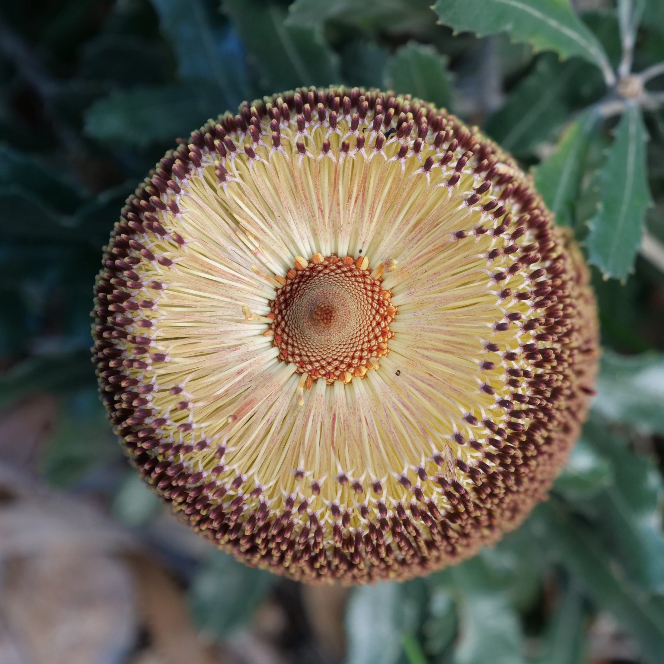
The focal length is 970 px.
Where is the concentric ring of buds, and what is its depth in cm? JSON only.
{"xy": [344, 335], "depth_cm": 16.7}
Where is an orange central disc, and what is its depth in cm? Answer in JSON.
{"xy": [332, 319], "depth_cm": 16.8}
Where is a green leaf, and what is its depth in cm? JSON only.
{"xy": [621, 199], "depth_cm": 20.6}
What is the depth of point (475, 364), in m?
0.167
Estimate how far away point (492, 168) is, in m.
0.174
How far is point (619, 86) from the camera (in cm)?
22.3
